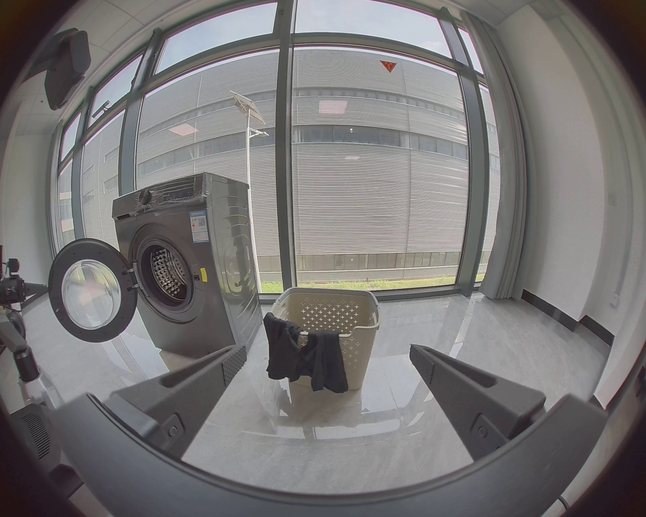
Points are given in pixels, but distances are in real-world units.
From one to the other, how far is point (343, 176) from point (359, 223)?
33.6 centimetres

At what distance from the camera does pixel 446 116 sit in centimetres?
96.4

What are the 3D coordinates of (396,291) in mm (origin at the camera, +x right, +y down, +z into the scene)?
(592, 276, 1351)

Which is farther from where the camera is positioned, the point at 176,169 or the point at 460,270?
the point at 460,270

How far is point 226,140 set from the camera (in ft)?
3.293

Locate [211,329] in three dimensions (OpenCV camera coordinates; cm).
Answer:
(-48.4, 30.8, 64.6)

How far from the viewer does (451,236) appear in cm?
126.0

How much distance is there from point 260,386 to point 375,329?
55.5 cm

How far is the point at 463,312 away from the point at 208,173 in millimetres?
1685

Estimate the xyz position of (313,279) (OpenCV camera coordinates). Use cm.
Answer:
(-7.6, 16.7, 131.8)

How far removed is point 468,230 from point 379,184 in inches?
34.86

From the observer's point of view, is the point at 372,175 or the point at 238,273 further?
the point at 372,175

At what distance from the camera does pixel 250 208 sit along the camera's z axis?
3.695ft

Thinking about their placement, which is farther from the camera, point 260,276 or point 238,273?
point 260,276

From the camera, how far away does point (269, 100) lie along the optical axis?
92.1 cm

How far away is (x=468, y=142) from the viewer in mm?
1014

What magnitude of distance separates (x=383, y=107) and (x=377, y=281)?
1300mm

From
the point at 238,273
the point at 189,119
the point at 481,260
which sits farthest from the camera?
the point at 481,260

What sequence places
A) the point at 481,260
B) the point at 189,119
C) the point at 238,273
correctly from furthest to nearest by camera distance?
the point at 481,260 > the point at 189,119 > the point at 238,273

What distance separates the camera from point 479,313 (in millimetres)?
1007

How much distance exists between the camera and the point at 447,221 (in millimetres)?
1220

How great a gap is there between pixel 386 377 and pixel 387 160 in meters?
1.282

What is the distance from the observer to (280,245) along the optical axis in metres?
1.084
